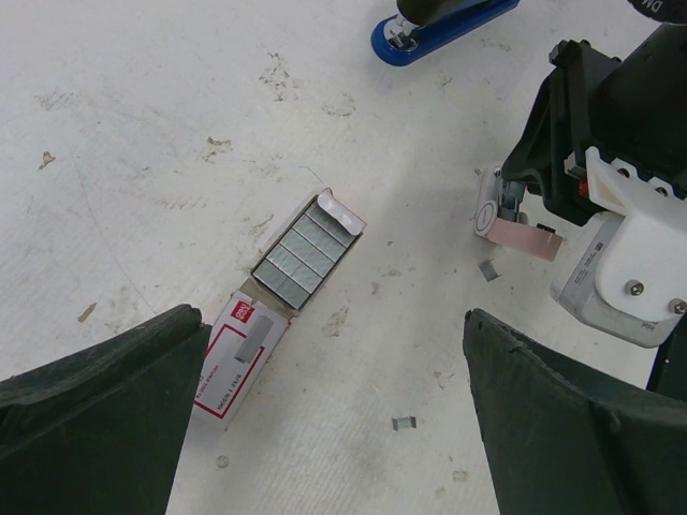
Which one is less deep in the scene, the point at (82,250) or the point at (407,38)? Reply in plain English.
Closer: the point at (82,250)
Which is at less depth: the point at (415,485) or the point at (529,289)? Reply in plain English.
I'd say the point at (415,485).
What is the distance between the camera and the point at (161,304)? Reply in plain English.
Roughly 26.4 centimeters.
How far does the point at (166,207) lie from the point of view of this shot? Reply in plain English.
About 27.9 centimeters.
